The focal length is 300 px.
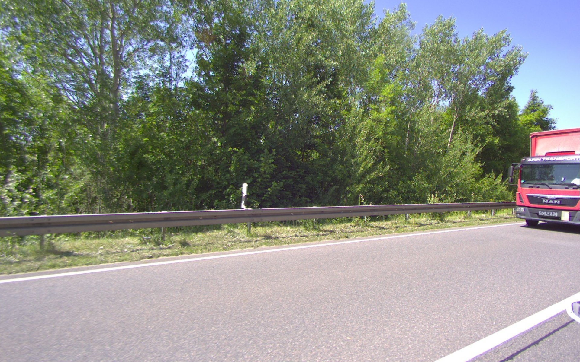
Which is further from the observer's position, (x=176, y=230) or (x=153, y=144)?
(x=153, y=144)

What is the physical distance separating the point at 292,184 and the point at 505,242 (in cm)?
761

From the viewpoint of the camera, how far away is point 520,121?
23580mm

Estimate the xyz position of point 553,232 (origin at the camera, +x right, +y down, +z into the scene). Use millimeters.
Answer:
(8274, 1500, 9414)

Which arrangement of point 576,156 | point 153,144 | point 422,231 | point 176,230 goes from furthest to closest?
1. point 576,156
2. point 153,144
3. point 422,231
4. point 176,230

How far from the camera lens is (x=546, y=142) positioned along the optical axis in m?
12.0

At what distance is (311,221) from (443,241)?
3406mm

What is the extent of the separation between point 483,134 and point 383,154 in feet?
31.6

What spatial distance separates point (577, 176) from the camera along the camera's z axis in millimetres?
11504

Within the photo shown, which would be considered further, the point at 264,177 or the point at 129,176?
the point at 264,177

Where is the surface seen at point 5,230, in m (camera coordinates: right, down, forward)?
(-4.62, 0.73, 4.79)

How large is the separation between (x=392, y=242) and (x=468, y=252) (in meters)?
1.58

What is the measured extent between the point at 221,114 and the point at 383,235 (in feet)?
30.7

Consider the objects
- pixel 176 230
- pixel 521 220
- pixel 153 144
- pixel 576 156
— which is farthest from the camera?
pixel 521 220

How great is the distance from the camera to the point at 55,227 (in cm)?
509

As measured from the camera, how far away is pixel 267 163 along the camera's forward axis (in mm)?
10729

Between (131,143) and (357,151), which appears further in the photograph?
(357,151)

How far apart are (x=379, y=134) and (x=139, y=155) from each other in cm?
973

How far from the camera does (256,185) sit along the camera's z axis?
1035 centimetres

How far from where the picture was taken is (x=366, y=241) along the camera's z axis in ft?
23.7

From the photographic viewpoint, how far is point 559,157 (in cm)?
1082

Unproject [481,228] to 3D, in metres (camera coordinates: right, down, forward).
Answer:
(6.15, 1.42, 9.68)

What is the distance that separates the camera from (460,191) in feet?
57.6
